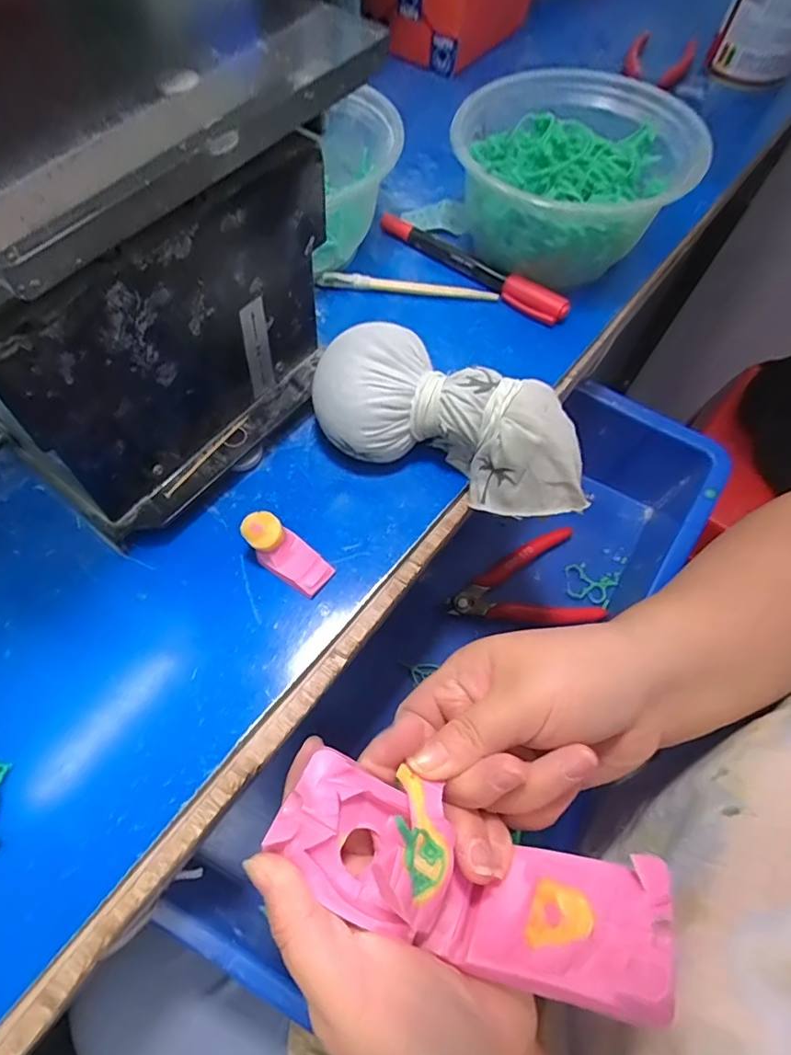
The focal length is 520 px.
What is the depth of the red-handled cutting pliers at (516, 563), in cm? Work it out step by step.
Edge pixels: (448, 610), (607, 610)
True span across the line of sight ≈ 11.9 cm
Span in the image = 607 - 448 = 159 px
Distance from the camera = focal length * true span / span in the image = 520 * 11.9 / 159 = 38.9 cm
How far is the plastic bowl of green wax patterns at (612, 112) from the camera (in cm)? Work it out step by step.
Edge pixels: (449, 144), (712, 144)
True span across the line of sight ≈ 15.9 cm
Span in the image = 712 - 449 = 263 px
Distance from the camera = focal length * true span / span in the image = 520 * 15.9 / 263 = 31.4 cm
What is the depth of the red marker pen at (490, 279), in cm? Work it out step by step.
Edge pixels: (380, 224), (566, 317)
True span across the line of sight ≈ 13.1 cm
Span in the image = sqrt((566 - 380)^2 + (317 - 224)^2) = 208 px
Distance from the camera = focal length * true span / span in the image = 520 * 13.1 / 208 = 32.8 cm
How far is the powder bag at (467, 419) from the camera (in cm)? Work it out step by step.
Edge pixels: (311, 388), (587, 498)
True span across the line of sight ≈ 14.7 cm
Span in the image = sqrt((587 - 311)^2 + (498 - 388)^2) = 297 px
Distance from the camera = focal length * true span / span in the image = 520 * 14.7 / 297 = 25.7 cm
